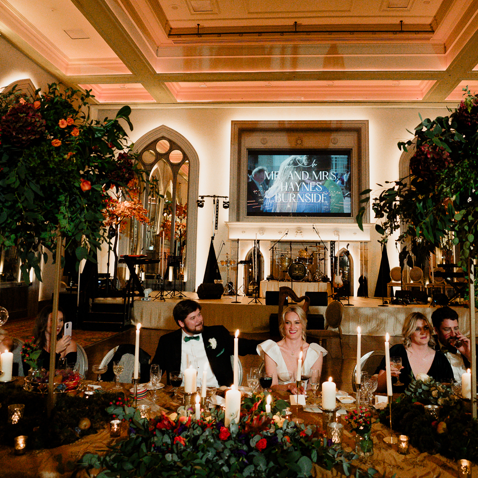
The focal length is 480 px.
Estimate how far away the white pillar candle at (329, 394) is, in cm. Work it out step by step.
Edges: (329, 377), (329, 411)
Real span ~ 12.8 cm
Apparent span = 411 - 377 = 34 px
Depth = focal length * real span / apparent span = 480 * 12.8 / 34 = 180.7 cm
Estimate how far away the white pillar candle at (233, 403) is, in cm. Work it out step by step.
Edges: (230, 385), (229, 426)
Real span ~ 13.9 cm
Apparent span = sqrt((230 - 229)**2 + (426 - 385)**2) = 41 px
Depth = focal length * real span / apparent span = 480 * 13.9 / 41 = 162.7 cm
